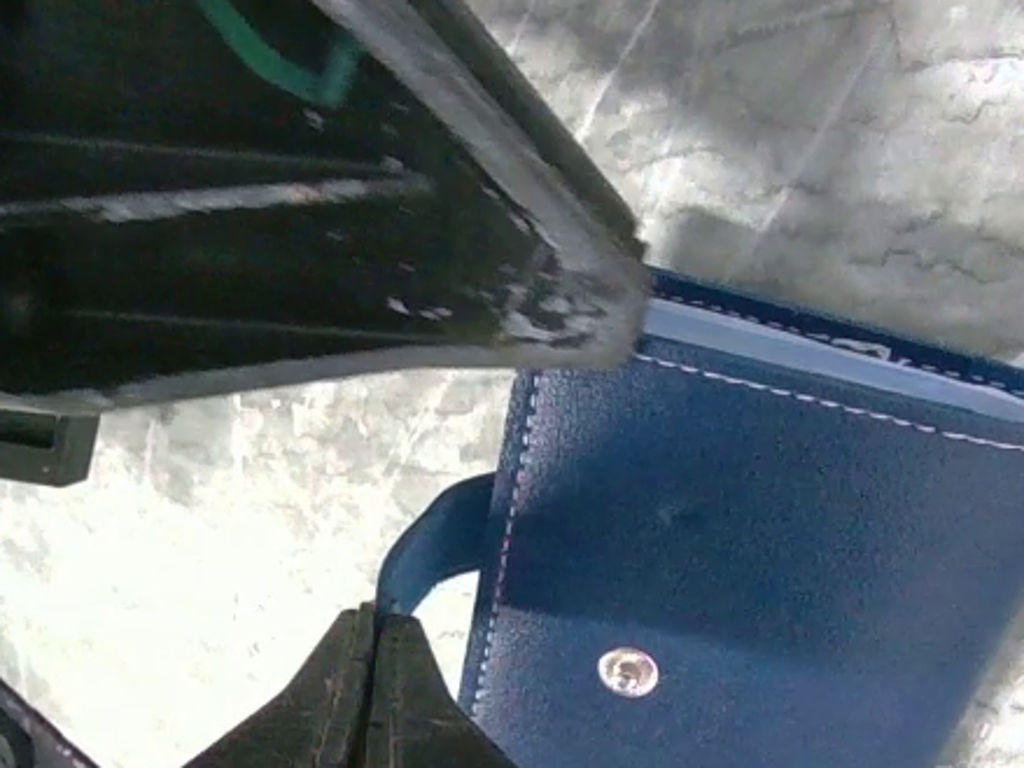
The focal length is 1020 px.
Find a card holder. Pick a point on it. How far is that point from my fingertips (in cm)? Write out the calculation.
Where the fingertips would meet: pixel (377, 632), depth ≈ 14.9 cm
Card holder: pixel (759, 526), depth ≈ 14.1 cm
Forward = object depth − fingertip depth = 14.1 − 14.9 = -0.8 cm
Right of the fingertips ≈ 5.3 cm
Down from the fingertips ≈ -1.6 cm
Distance = √(forward² + right² + down²) = √((-0.8)² + 5.3² + (-1.6)²) = 5.6 cm
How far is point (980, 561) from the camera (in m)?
0.13
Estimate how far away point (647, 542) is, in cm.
14.8
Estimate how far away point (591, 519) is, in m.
0.15
